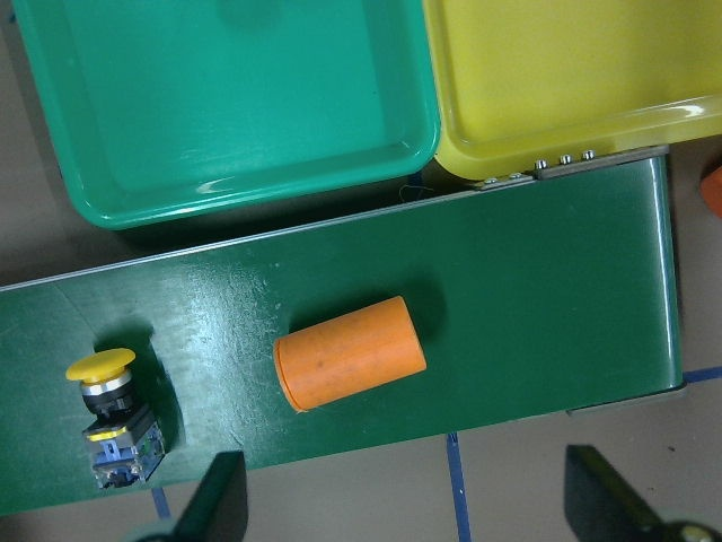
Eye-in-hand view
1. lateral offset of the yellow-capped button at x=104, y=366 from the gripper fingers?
left 163 millimetres
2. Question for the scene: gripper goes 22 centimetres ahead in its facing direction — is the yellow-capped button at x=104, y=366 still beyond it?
no
